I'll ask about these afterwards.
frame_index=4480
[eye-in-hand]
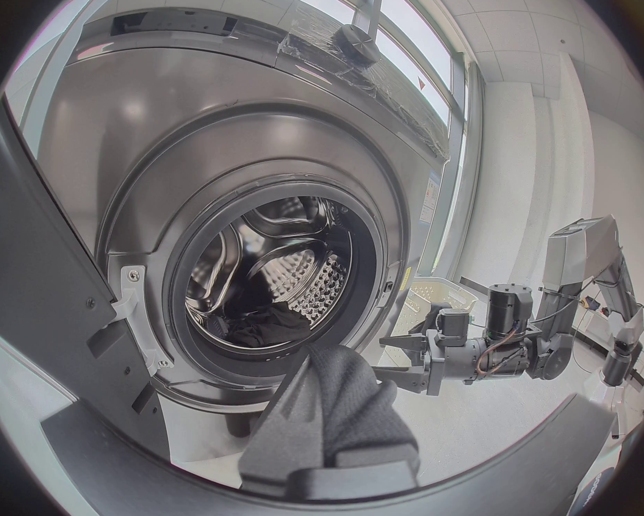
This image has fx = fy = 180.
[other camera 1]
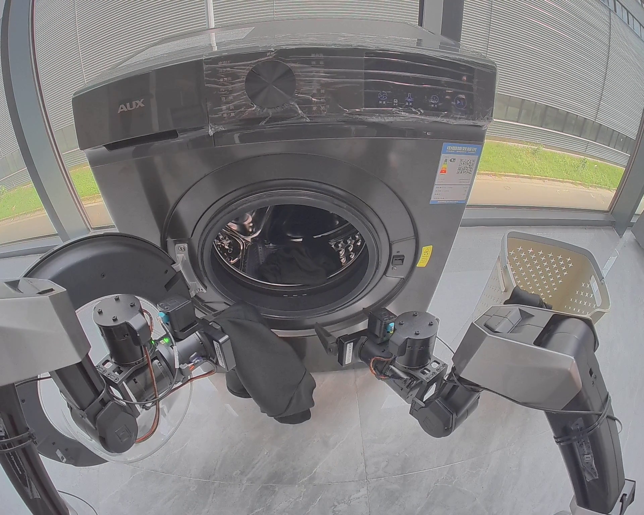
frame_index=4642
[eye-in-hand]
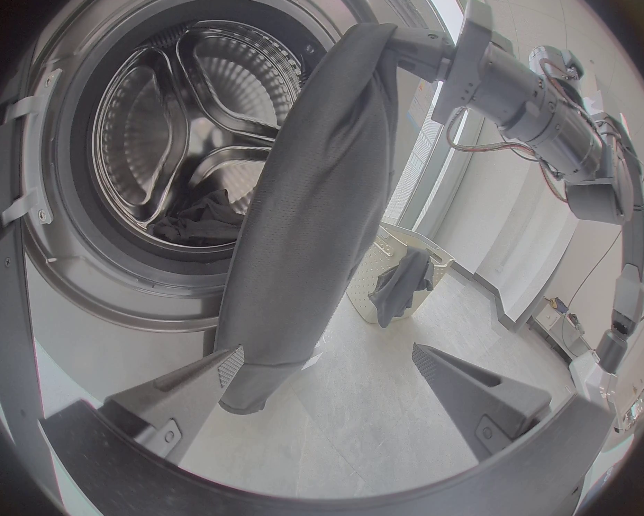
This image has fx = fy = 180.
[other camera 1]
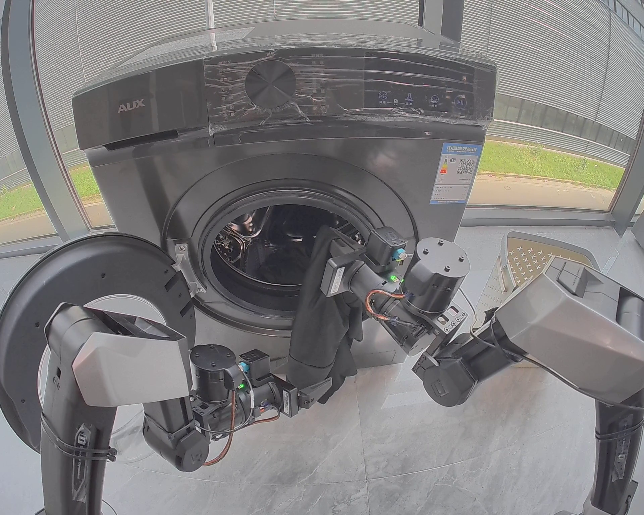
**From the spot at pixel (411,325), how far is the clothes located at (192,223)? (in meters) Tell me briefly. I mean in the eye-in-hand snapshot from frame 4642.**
Best guess: 0.89 m.

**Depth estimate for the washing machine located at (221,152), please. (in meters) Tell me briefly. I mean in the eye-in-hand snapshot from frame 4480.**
About 0.12 m from the camera.

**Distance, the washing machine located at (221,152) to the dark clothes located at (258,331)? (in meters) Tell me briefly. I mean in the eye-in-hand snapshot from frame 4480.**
My estimate is 0.31 m.

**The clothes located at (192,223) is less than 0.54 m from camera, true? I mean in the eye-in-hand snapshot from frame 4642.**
Yes.

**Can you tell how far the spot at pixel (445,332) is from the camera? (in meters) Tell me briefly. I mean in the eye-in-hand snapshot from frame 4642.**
Close to 0.78 m.

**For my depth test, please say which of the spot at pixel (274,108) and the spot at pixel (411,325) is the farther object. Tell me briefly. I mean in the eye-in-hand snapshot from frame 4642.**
I think the spot at pixel (411,325).

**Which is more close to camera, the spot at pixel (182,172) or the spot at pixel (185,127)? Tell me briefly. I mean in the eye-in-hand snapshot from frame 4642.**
I'd say the spot at pixel (185,127).

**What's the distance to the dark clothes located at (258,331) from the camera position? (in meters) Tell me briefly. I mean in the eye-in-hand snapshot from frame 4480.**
The dark clothes located at (258,331) sits about 0.33 m away.

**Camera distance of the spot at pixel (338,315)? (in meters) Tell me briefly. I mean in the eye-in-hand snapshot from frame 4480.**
Roughly 0.37 m.

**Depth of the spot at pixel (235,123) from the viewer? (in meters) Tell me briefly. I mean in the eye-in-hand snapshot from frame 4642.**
Somewhere near 0.31 m.

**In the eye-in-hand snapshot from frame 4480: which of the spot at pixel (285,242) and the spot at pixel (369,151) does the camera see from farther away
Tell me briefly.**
It's the spot at pixel (285,242).

